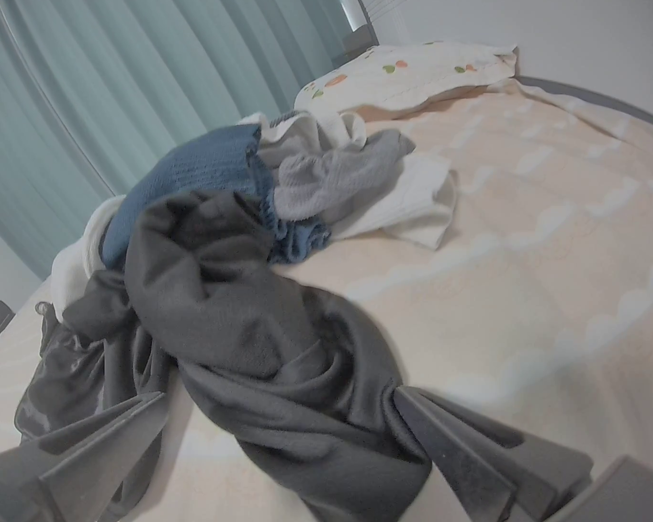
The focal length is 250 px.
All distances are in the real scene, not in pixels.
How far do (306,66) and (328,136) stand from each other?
4.092ft

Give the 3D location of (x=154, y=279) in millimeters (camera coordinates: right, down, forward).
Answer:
(-85, 9, 104)

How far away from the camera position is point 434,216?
15.2cm

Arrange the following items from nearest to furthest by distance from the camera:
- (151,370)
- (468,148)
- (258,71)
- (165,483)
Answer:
(165,483) < (151,370) < (468,148) < (258,71)

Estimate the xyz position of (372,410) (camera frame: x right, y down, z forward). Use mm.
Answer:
(19, 55, 85)

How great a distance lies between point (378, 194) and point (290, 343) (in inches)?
4.86

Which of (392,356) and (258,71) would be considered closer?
(392,356)

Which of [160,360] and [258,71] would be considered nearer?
[160,360]

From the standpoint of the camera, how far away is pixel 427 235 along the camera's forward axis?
15.7 centimetres

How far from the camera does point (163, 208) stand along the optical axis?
0.408ft

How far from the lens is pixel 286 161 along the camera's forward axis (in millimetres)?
185

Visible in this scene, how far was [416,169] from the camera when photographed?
18.4 centimetres

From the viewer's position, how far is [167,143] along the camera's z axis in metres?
1.157

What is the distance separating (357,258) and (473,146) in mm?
198

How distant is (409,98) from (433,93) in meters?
0.045

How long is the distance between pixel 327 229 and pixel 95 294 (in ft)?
0.627

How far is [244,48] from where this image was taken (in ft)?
3.166

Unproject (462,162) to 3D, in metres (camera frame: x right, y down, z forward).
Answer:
(0.134, -0.094, 0.225)

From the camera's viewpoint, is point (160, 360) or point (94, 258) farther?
point (94, 258)

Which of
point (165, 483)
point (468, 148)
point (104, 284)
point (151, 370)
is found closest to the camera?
point (165, 483)

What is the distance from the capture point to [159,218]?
4.75 inches

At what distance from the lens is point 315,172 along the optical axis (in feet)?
0.583

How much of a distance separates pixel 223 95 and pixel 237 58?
0.211m
